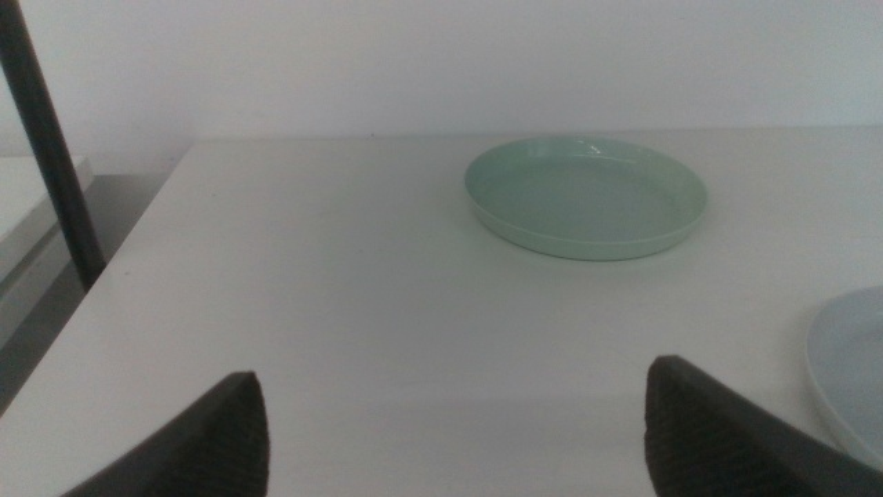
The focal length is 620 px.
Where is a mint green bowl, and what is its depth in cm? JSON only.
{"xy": [587, 195], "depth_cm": 51.3}
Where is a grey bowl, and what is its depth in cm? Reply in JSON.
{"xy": [849, 365], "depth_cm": 33.7}
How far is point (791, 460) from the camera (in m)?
0.078
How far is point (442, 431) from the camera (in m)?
0.307
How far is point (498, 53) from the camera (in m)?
0.589
